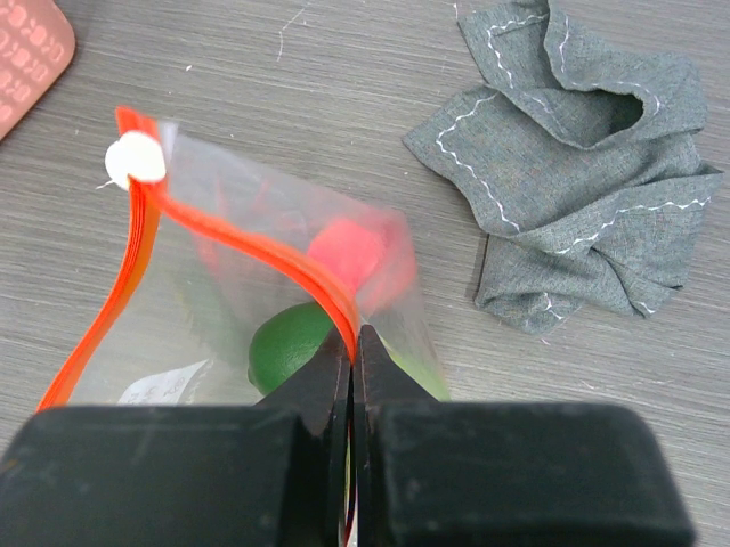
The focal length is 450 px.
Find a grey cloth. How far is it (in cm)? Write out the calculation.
Position in the image: (572, 156)
Endpoints: (428, 119), (697, 234)
Size in the image = sqrt((697 - 428)^2 + (234 - 119)^2) = 293 px
Actual size: about 23.3 cm
Depth = focal length * actual size / size in the image = 450 * 23.3 / 293 = 35.8 cm
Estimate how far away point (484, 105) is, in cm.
38.5
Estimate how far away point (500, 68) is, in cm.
39.3
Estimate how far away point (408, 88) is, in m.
0.395
